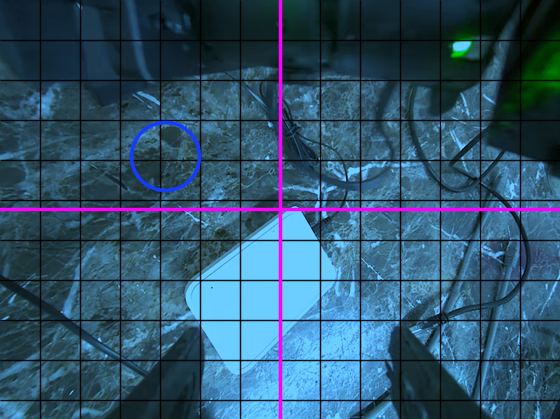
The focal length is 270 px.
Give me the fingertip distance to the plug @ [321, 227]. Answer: Roughly 152 mm.
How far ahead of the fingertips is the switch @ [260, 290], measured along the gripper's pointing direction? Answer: The switch @ [260, 290] is 85 mm ahead.
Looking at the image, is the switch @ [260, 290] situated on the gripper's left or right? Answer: Left for the switch @ [260, 290].
